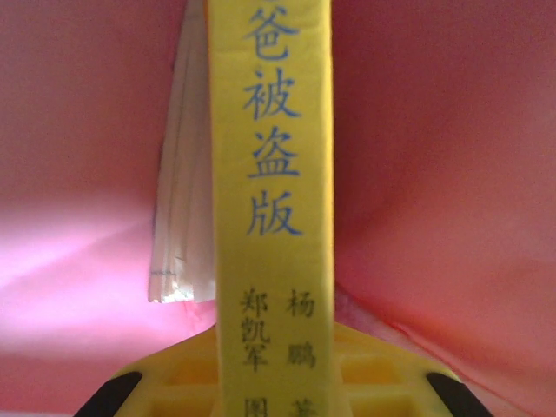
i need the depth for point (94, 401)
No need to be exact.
around 0.05 meters
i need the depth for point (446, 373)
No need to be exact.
around 0.06 meters
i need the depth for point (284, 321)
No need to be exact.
around 0.05 meters
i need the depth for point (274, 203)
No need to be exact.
around 0.05 meters
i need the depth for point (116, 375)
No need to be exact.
around 0.06 meters
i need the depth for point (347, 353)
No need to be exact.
around 0.07 meters
